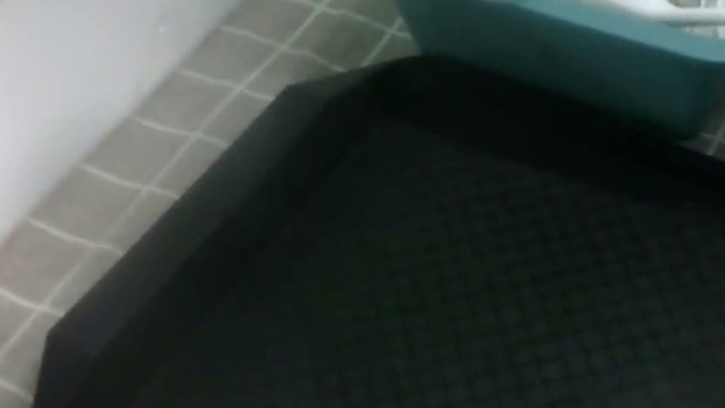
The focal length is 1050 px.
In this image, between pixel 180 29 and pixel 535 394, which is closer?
pixel 535 394

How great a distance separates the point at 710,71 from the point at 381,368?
0.196 metres

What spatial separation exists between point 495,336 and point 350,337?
0.214 feet

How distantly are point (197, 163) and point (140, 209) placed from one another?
3.7 cm

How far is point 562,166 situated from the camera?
1.705 ft

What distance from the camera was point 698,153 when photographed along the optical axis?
495mm

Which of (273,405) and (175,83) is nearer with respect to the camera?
(273,405)

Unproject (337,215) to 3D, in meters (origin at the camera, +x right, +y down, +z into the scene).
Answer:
(-0.012, 0.005, 0.520)

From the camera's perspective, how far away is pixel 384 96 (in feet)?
1.828

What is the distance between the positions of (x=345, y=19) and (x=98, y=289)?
0.222 metres

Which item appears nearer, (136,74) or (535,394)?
(535,394)

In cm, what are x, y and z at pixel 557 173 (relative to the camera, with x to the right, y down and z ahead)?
(9.6, -1.6, 51.8)

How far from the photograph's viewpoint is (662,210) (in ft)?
1.622

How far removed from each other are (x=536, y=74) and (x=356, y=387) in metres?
0.186

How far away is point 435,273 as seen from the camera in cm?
49.0

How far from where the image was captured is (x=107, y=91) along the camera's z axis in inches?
22.04

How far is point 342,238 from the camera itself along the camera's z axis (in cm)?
51.1

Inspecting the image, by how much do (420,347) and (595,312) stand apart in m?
0.080

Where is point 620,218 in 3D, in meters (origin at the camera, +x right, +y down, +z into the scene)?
(0.123, 0.007, 0.495)

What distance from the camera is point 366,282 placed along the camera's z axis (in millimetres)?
492

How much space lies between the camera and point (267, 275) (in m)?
0.504
